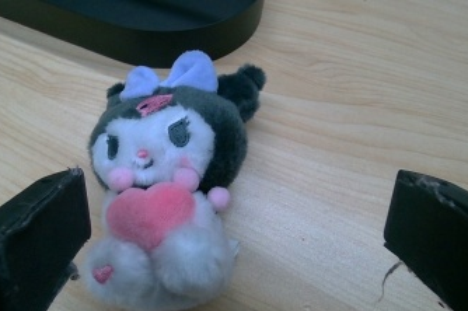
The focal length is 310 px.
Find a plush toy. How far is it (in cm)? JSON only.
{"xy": [167, 144], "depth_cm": 12.1}
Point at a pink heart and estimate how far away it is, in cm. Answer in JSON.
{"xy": [147, 212], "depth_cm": 10.5}
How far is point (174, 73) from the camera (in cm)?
14.7
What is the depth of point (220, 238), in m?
0.11
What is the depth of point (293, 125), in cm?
18.9
